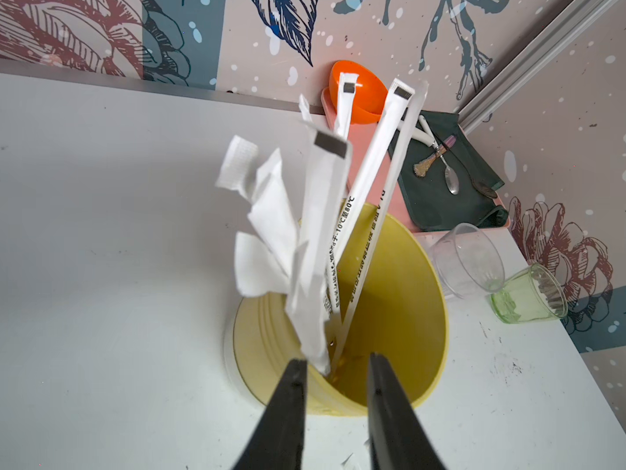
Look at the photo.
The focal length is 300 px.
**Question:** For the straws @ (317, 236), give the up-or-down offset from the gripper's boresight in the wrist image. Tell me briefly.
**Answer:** 0.034 m up in the tool frame.

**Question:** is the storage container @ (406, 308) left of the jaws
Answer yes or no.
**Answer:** no

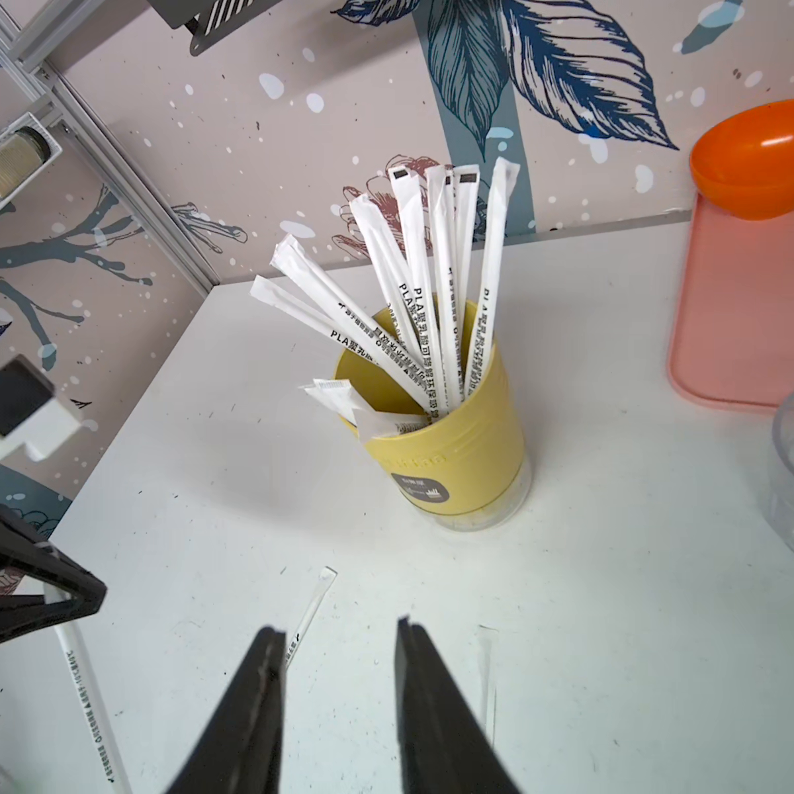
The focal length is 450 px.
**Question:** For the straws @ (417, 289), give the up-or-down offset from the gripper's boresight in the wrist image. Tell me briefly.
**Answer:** 0.012 m up in the tool frame.

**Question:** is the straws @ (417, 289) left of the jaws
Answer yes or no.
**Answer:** no

